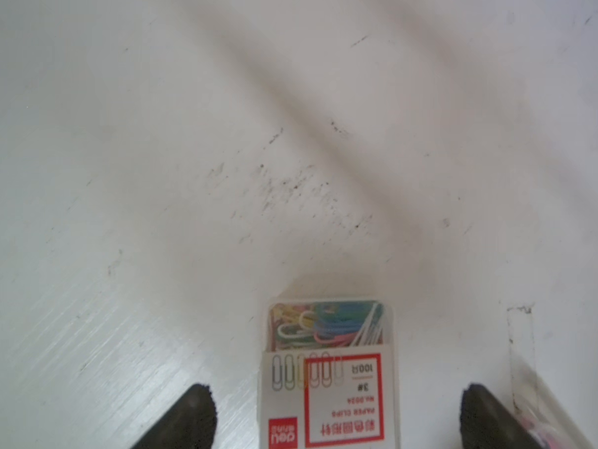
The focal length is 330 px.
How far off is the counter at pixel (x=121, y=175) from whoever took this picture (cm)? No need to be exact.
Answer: About 16 centimeters from the camera.
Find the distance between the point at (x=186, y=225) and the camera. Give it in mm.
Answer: Roughly 152 millimeters.
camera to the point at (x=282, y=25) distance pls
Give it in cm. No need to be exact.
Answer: Approximately 16 centimeters.
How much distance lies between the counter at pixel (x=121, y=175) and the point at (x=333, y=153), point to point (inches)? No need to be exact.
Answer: It's about 4 inches.
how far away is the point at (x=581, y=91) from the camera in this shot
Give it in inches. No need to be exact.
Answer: That's 6 inches.
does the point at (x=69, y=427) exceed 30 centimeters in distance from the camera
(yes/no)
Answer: No.
